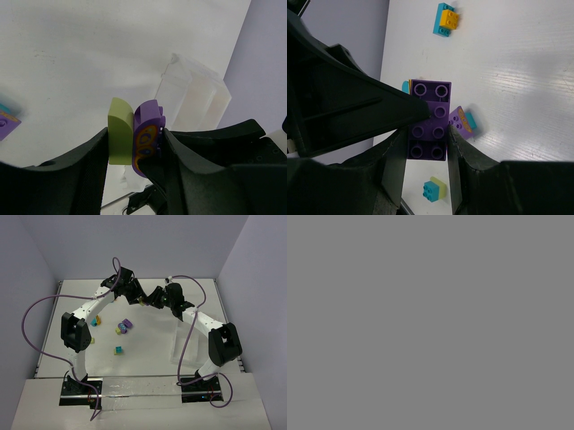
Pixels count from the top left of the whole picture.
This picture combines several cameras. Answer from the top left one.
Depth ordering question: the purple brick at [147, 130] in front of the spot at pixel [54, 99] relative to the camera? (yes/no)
yes
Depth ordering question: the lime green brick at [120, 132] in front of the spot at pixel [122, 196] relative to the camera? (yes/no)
yes
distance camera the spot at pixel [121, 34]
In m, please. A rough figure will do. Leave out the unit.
0.30
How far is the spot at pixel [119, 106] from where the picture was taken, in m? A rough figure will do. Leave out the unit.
0.14
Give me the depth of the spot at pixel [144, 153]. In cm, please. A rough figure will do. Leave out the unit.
14
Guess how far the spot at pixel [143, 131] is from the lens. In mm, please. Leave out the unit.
132
